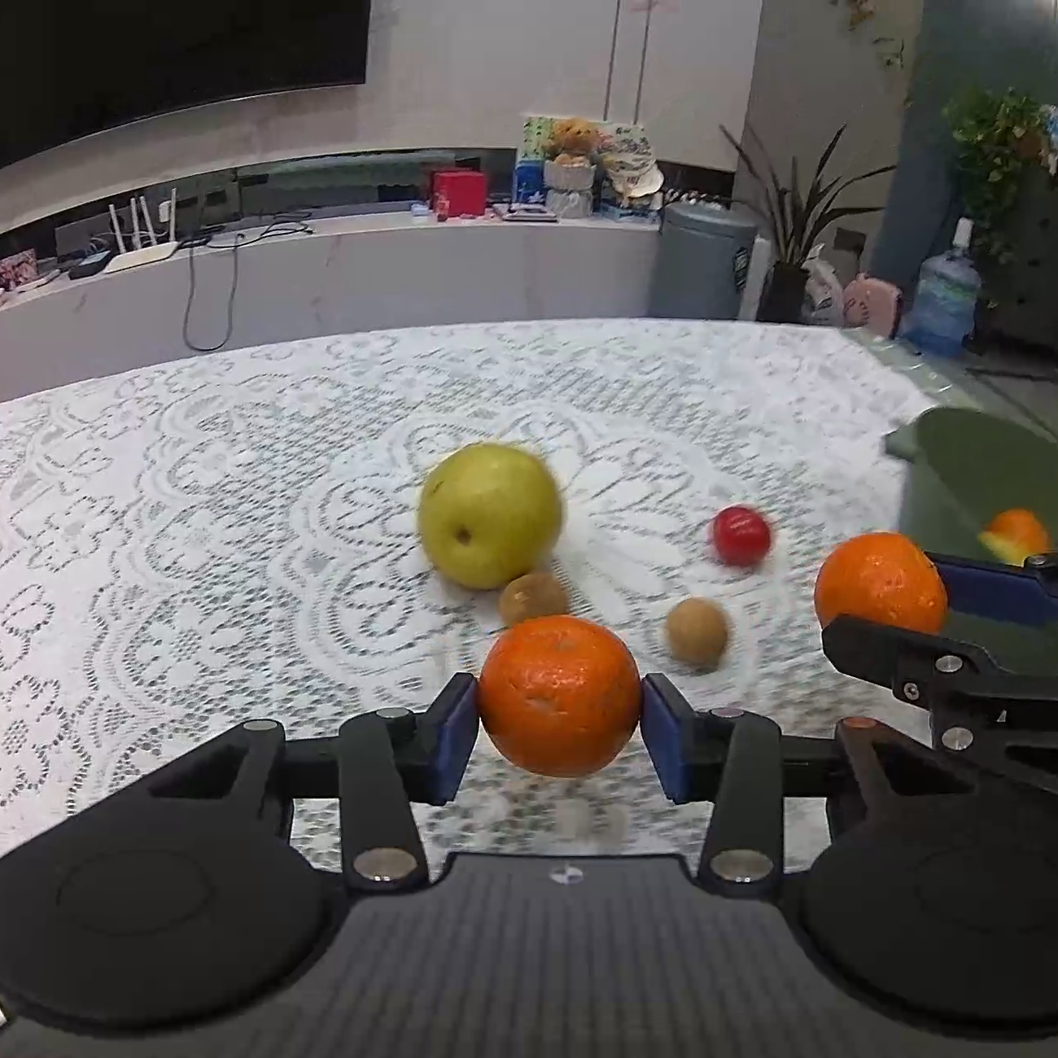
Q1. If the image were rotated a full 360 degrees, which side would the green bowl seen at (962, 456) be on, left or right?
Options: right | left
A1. right

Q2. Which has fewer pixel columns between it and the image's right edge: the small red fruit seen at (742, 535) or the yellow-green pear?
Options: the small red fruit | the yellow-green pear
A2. the small red fruit

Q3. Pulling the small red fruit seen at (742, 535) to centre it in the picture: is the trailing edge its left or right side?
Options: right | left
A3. right

